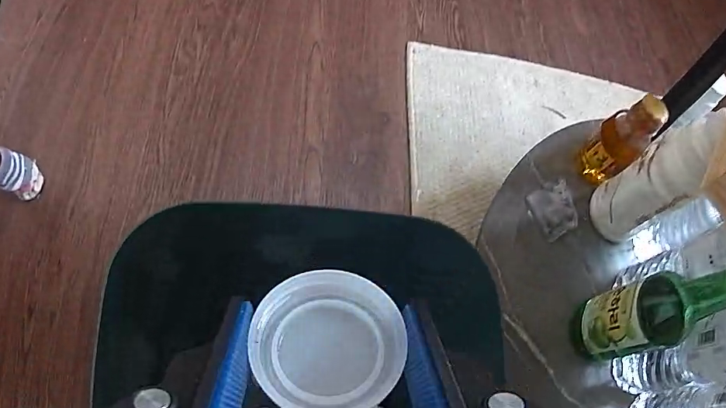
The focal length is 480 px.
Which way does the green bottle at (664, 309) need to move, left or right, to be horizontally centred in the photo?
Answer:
Left
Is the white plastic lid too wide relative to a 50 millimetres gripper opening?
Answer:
No
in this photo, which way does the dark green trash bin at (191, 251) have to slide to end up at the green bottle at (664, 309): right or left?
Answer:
Right
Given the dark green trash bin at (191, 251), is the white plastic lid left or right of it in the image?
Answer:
Right
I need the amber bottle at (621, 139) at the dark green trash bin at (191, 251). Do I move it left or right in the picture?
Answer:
Left
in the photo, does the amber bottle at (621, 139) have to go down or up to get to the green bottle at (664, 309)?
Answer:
Down
